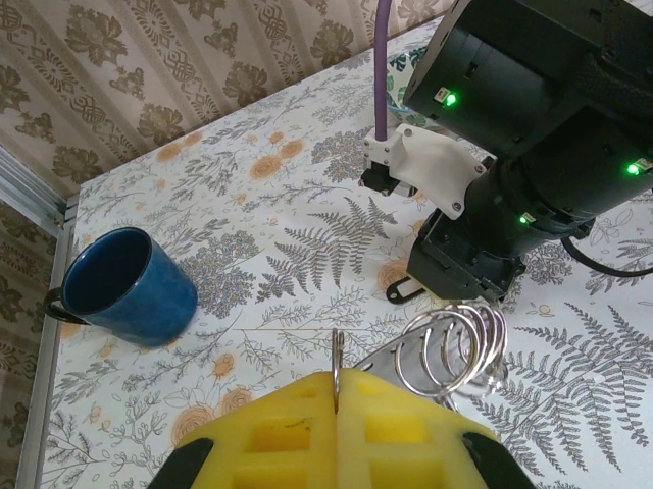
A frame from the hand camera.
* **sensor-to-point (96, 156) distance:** 596mm
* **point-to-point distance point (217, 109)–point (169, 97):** 70mm
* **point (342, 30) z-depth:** 577mm
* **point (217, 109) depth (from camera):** 604mm
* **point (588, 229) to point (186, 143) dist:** 530mm
